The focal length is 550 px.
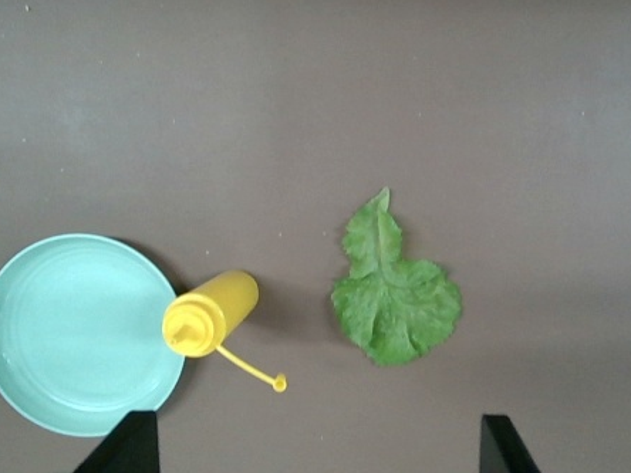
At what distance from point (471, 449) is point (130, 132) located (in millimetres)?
463

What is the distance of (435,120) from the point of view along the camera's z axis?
52.0 centimetres

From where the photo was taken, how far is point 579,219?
1.697 ft

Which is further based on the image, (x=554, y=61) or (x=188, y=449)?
(x=188, y=449)

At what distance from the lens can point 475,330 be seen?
53.6 cm

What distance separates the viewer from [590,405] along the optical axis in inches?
20.98

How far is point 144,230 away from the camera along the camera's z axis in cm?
55.6

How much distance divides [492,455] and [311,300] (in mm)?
421

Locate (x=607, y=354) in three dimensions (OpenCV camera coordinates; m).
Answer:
(0.292, 0.118, 0.527)

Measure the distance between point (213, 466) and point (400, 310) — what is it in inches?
9.88

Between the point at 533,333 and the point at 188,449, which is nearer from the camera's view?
the point at 533,333

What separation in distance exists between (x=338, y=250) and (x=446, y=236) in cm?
10.7

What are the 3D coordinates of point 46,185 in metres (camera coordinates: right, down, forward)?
(-0.263, -0.051, 0.560)

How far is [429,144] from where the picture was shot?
52.3 cm

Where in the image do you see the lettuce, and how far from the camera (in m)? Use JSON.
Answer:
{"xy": [395, 294], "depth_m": 0.532}

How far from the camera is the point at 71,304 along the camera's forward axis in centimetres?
56.2

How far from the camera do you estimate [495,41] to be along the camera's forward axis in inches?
20.04
